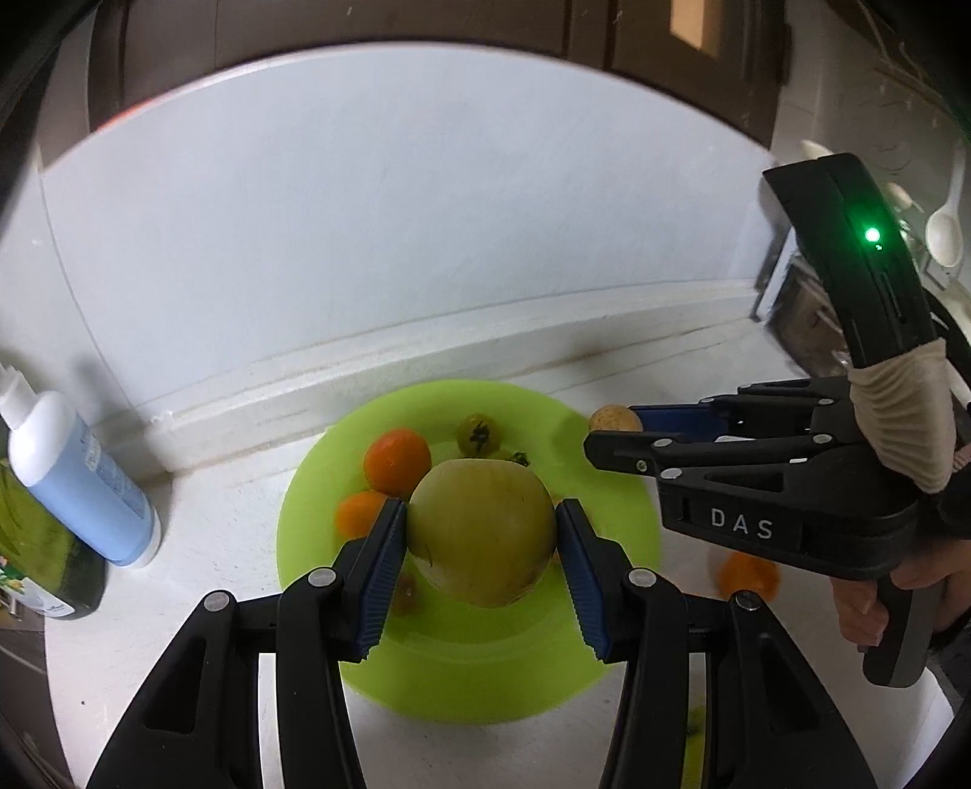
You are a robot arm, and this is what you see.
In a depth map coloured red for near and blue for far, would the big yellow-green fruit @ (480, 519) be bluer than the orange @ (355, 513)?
no
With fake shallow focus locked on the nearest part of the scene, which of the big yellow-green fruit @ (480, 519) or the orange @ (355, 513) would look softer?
the orange
